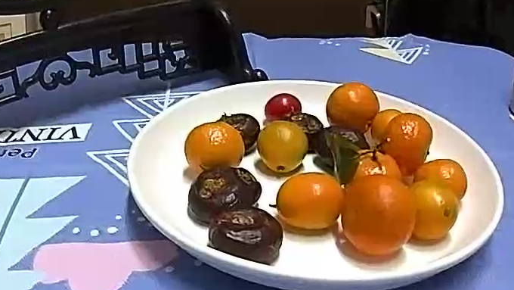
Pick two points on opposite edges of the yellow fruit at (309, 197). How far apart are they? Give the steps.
Real span ≈ 3.4 cm
Edge pixels: (309, 173), (309, 230)
Span in the image = 230 − 173 = 57 px
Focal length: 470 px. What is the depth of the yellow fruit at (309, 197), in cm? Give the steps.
Distance from the camera = focal length × real span / span in the image = 470 × 3.4 / 57 = 28.0 cm
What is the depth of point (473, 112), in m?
0.447
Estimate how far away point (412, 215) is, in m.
0.249
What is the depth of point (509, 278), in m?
0.253
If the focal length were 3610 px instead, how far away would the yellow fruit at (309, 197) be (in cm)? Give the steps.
Distance from the camera = focal length × real span / span in the image = 3610 × 3.4 / 57 = 215.3 cm
